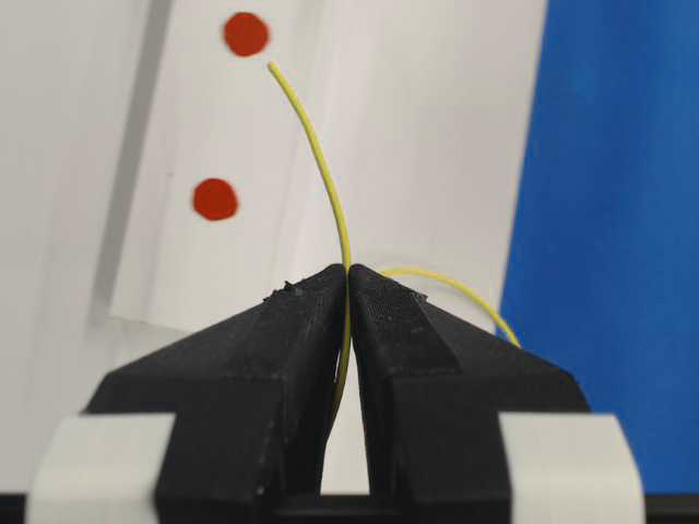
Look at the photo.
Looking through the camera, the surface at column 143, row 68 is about 0.27 meters away.
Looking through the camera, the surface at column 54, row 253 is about 0.27 meters away.
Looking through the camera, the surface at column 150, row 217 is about 0.25 meters away.
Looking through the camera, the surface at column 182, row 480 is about 0.06 meters away.
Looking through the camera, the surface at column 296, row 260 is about 0.27 meters away.
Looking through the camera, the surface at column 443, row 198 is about 0.28 meters away.
